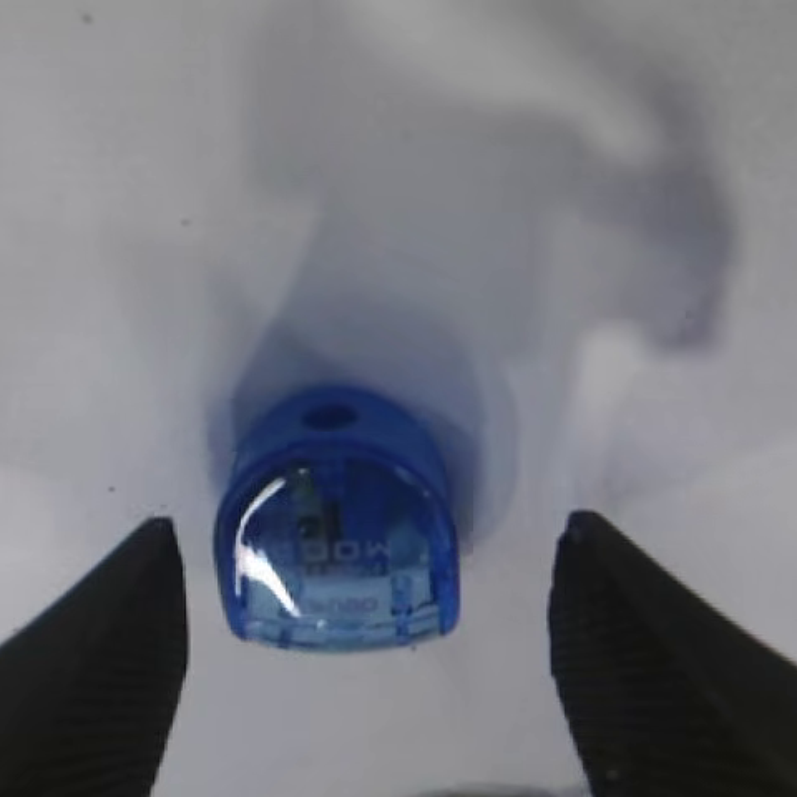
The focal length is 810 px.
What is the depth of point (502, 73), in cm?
11.0
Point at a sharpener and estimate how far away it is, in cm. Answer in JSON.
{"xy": [337, 542], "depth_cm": 11.7}
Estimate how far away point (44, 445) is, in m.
0.134
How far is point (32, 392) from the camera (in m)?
0.131
